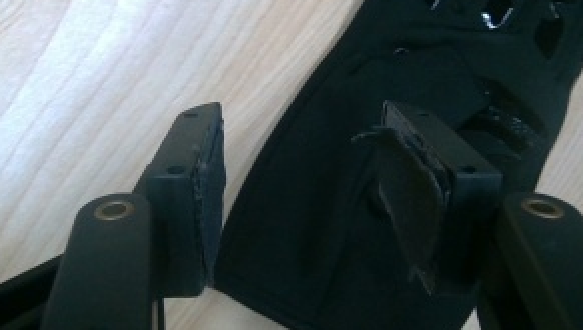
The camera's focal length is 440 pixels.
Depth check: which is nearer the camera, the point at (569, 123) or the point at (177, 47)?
point at (177, 47)
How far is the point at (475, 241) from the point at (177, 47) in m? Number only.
0.13
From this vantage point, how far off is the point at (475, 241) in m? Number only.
0.08
